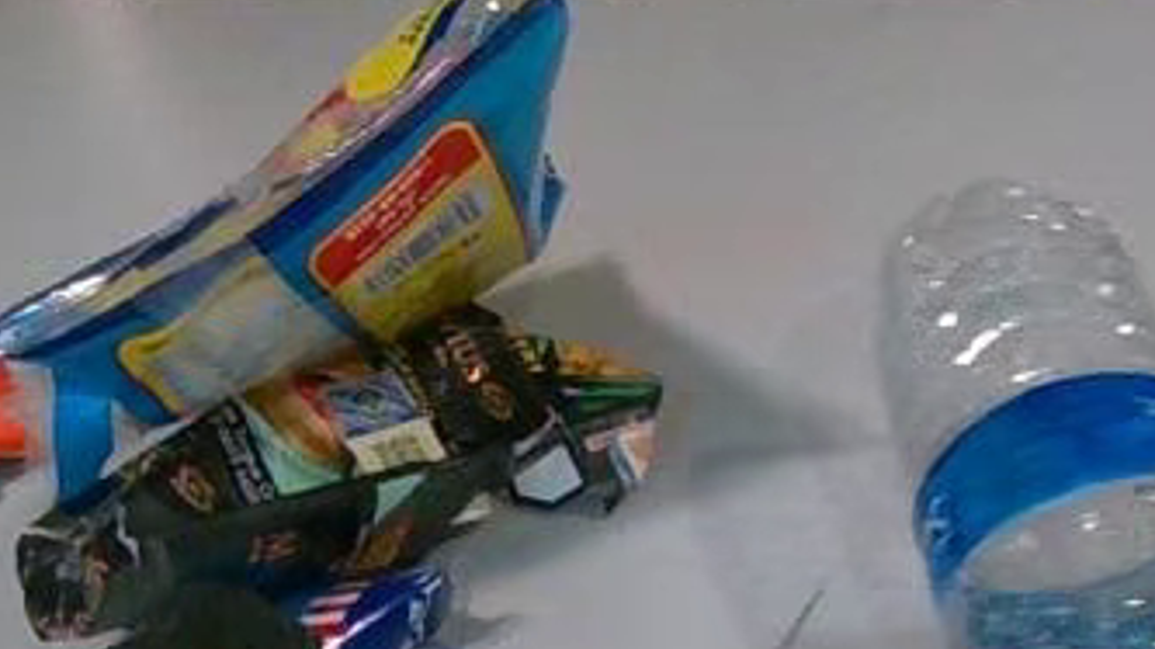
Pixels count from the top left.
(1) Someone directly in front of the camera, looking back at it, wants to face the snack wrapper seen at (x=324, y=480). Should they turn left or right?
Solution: Right
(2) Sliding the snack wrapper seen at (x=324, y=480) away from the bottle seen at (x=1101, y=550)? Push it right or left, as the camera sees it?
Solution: Left
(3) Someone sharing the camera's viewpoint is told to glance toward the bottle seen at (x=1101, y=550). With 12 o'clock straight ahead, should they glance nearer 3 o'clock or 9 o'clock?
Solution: 3 o'clock
